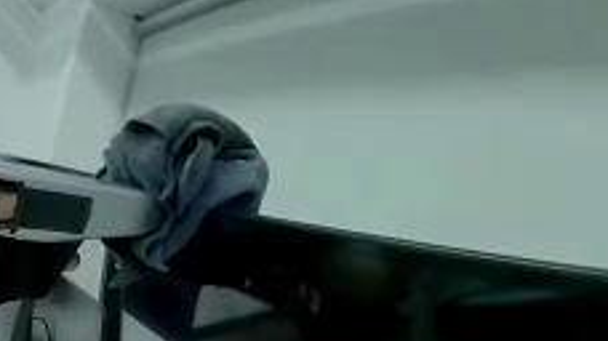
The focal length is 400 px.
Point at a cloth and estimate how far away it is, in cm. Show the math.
Location: (193, 171)
Edges: (137, 118), (208, 230)
Apparent span = sqrt((208 - 137)^2 + (230 - 118)^2) = 133 px
Real span: about 7.6 cm
Depth = focal length * real span / apparent span = 400 * 7.6 / 133 = 22.9 cm
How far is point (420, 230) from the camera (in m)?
0.586
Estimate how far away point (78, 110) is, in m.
1.207
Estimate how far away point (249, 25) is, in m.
0.949
